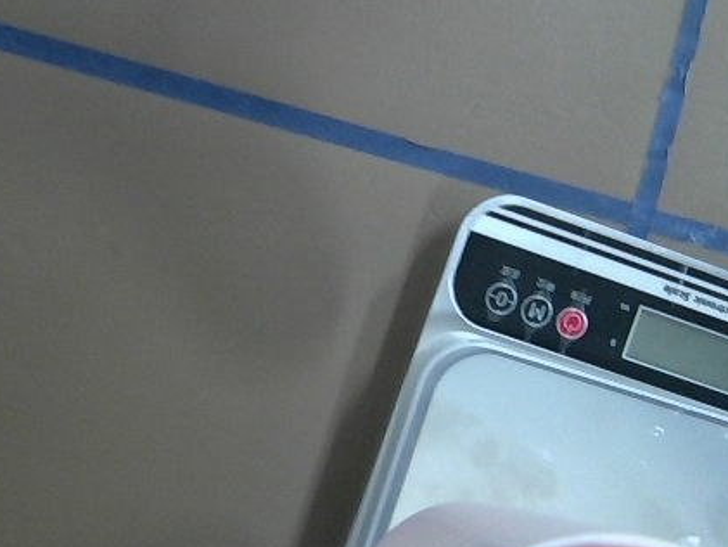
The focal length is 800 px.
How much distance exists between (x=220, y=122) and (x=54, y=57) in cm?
6.5

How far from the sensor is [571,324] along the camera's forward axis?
312 millimetres

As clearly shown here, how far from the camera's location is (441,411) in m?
0.29

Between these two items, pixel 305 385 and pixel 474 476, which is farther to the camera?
pixel 305 385

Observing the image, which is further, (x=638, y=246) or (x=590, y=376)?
(x=638, y=246)

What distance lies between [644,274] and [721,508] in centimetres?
9.2

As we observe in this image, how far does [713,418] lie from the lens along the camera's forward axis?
306 mm

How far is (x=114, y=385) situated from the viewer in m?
0.30

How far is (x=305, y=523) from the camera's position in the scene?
0.32 meters

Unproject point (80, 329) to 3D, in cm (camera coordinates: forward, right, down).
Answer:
(29.8, -10.7, 2.1)

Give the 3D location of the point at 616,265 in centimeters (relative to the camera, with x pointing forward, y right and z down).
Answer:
(31.4, 9.6, -0.3)

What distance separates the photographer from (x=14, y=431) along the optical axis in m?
0.30

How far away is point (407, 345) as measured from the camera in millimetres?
320

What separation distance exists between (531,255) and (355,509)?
0.12m

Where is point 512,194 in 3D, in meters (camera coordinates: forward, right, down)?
(0.308, 0.056, -0.030)

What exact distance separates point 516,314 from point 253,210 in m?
0.11

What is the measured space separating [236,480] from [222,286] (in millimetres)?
76

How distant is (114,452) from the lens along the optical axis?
0.30 m

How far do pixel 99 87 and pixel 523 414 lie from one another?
7.77 inches

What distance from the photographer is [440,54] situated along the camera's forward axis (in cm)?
31.6
